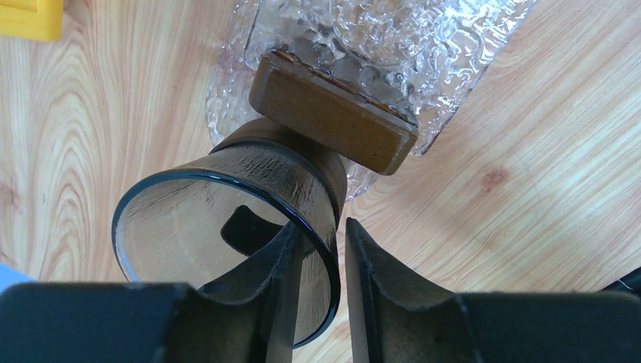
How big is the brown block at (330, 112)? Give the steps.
Actual span ≈ 5.8 cm
Endpoints: (256, 74), (408, 153)
Span in pixels = √((408 − 256)² + (153 − 74)²) = 171 px
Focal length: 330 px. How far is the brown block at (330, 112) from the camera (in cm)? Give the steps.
Distance = focal length × actual span / span in pixels = 330 × 5.8 / 171 = 11.2 cm
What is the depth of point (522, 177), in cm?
19.3
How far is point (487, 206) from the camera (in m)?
0.207
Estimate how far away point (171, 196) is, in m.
0.138
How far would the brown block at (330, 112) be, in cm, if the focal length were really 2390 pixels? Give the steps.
Distance = focal length × actual span / span in pixels = 2390 × 5.8 / 171 = 81.1 cm
